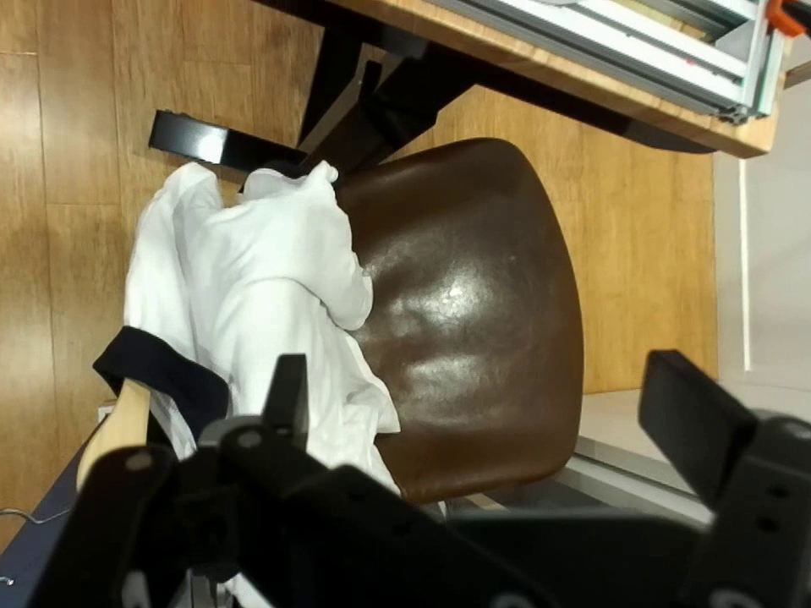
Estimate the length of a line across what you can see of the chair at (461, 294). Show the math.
True size ≈ 54.3 cm
Endpoints: (432, 148), (501, 487)
Size in pixels = sqrt((501 - 432)^2 + (487 - 148)^2) = 346 px
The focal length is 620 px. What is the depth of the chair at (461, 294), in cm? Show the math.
Distance from the camera = focal length * true size / size in pixels = 620 * 54.3 / 346 = 97.3 cm
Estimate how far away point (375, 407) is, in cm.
74.0
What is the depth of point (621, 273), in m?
1.610
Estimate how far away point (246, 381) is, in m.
0.472
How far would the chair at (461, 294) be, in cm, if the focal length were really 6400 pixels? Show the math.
Distance from the camera = focal length * true size / size in pixels = 6400 * 54.3 / 346 = 1004.4 cm
